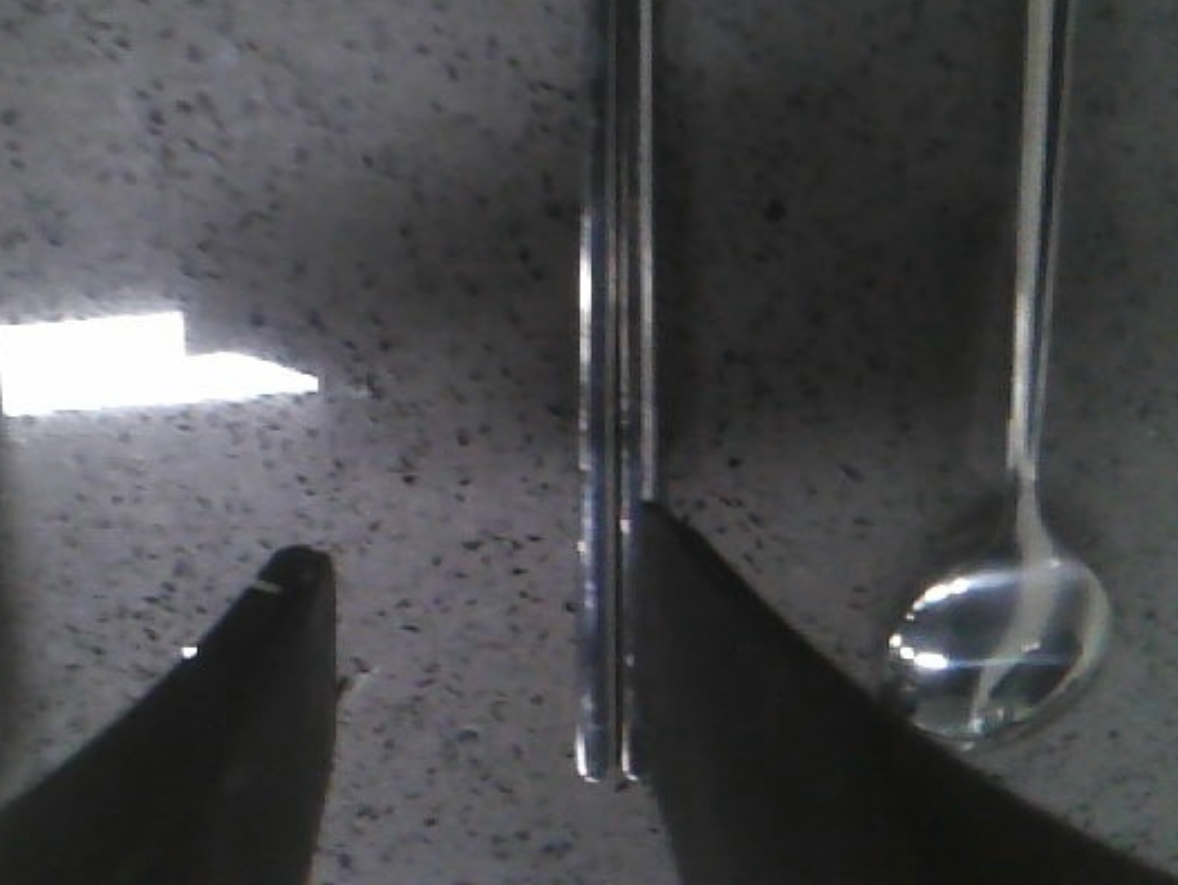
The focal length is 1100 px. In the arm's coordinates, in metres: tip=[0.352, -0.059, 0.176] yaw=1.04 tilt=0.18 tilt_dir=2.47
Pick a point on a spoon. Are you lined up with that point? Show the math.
Spoon: pixel (1002, 637)
Where the gripper would land: (484, 447)
Error right in the image ~ 0.086 m
Error up in the image ~ -0.036 m
Image right, in the arm's axes = (cos(yaw), sin(yaw)) = (cos(1.04), sin(1.04)) = (0.506, 0.862)
Image up, in the arm's axes = (-sin(yaw), cos(yaw)) = (-0.862, 0.506)
Move = error right * image right + error up * image up = 0.086 * (0.506, 0.862) + (-0.036) * (-0.862, 0.506) = (0.075, 0.056) m
Target = tip + move = (0.352, -0.059) + (0.075, 0.056) = (0.427, -0.003) m
Distance to move = sqrt(0.075**2 + 0.056**2) = 0.094 m
Lined up (within 0.02 m)? 0.094 >= 0.02, so no
